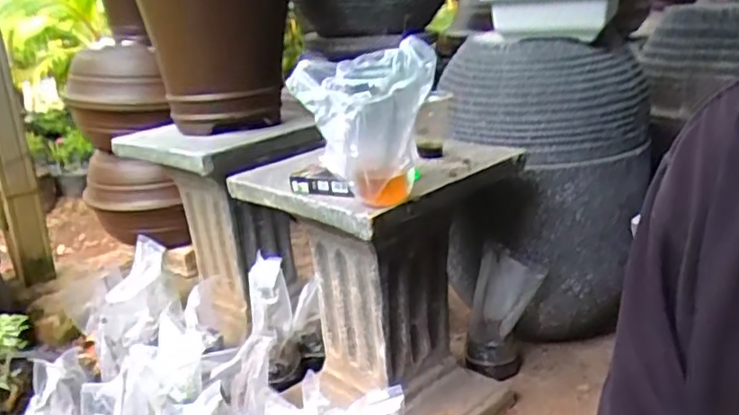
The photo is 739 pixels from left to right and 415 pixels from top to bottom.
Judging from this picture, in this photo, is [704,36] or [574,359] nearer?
[574,359]

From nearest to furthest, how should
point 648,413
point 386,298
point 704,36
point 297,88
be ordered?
point 648,413, point 297,88, point 386,298, point 704,36

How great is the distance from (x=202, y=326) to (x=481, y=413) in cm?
52.7

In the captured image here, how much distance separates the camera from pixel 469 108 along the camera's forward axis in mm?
1153

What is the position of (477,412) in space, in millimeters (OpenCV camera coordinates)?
(180, 342, 1054)

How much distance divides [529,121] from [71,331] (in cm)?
107.4

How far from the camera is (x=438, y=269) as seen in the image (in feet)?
3.386

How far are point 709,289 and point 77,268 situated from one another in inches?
69.68

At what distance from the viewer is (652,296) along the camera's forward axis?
0.816ft

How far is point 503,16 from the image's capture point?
3.707 ft

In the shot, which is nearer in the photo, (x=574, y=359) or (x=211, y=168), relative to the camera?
(x=211, y=168)

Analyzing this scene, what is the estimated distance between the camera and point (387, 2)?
149.3 centimetres

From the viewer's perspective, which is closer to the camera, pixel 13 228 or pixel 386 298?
pixel 386 298

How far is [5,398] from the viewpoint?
113.9 cm

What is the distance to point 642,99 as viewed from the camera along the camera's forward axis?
1.127 m

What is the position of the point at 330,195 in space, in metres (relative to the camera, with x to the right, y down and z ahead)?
(-0.051, -0.016, 0.818)

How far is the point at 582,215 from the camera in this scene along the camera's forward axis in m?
1.103

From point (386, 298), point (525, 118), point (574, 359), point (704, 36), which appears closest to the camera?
point (386, 298)

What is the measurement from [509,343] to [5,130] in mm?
1241

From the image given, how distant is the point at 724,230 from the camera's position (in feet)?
0.714

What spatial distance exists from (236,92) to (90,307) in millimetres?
509

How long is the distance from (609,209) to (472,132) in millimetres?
279

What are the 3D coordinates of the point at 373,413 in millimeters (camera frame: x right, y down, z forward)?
(5, 254, 781)
